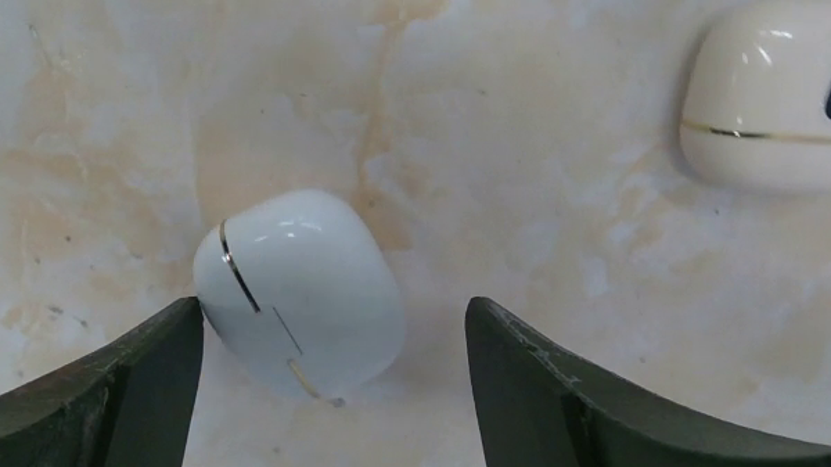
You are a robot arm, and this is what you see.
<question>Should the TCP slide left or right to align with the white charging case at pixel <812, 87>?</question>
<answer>Should be right.</answer>
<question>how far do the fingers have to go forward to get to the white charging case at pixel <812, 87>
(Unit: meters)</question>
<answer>0.024 meters along the approach axis.</answer>
